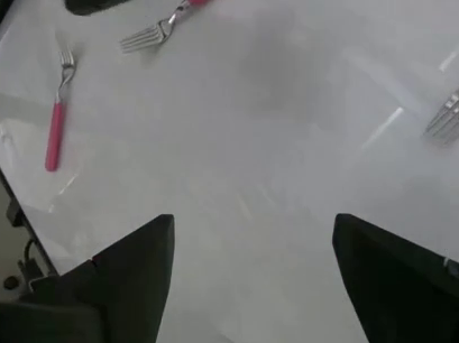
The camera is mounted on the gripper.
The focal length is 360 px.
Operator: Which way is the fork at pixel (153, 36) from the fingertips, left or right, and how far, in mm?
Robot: 91 to the left
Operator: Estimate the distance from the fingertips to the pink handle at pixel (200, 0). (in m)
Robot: 0.366
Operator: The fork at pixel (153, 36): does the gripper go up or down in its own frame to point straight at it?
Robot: up
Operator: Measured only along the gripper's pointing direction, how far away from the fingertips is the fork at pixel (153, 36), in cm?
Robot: 37.5
